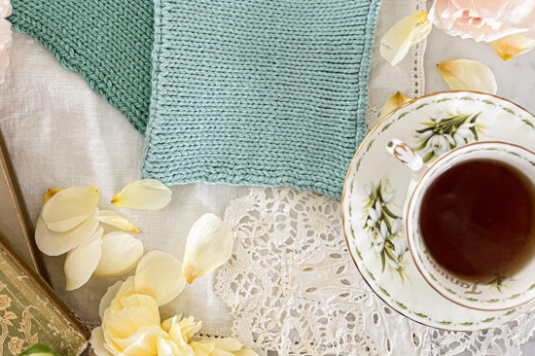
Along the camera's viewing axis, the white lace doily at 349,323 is 75 centimeters out.
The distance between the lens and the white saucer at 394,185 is 69 centimeters.
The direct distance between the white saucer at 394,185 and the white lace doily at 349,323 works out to 11 centimeters.
